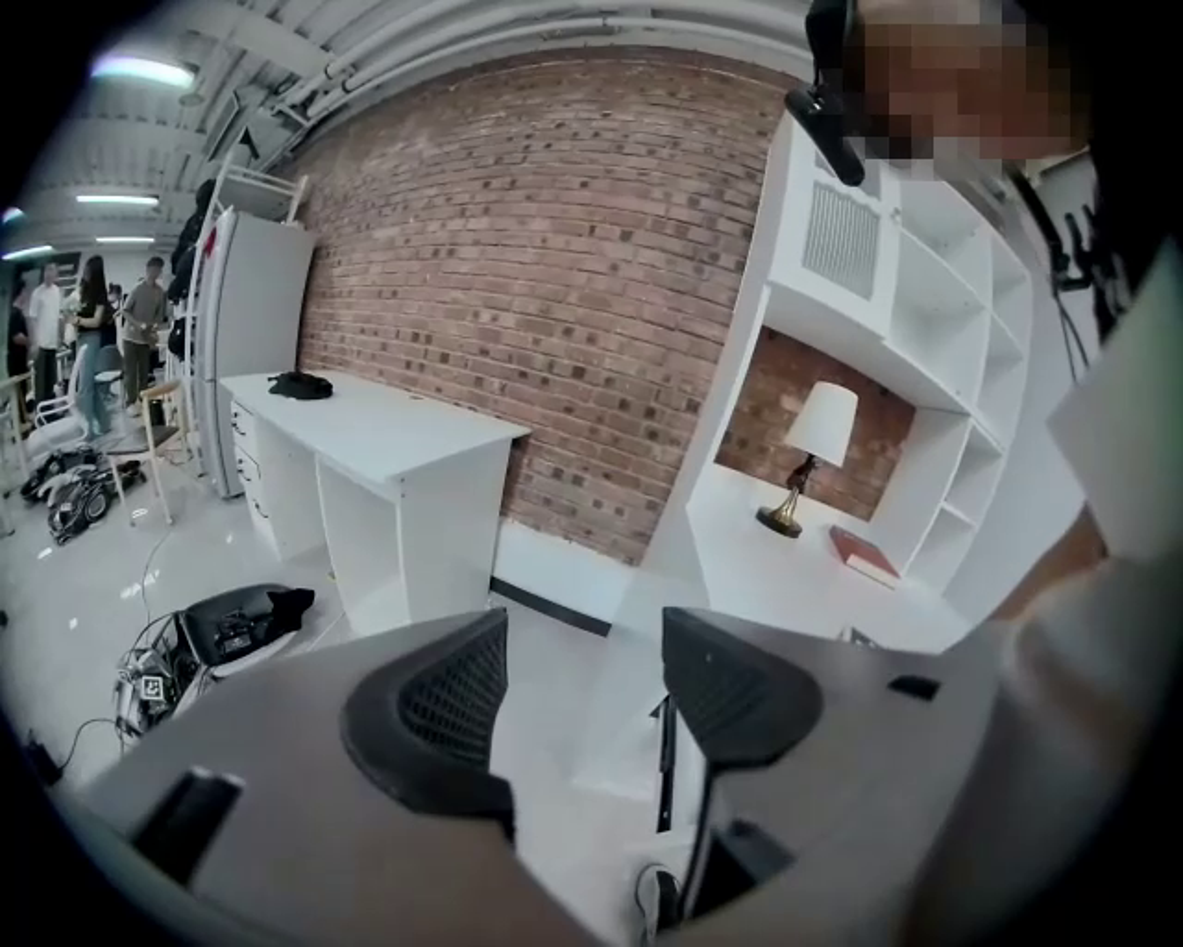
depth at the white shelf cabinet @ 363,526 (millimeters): 545
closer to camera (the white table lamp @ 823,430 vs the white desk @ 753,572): white desk
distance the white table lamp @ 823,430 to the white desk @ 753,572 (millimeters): 395
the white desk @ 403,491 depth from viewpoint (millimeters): 484
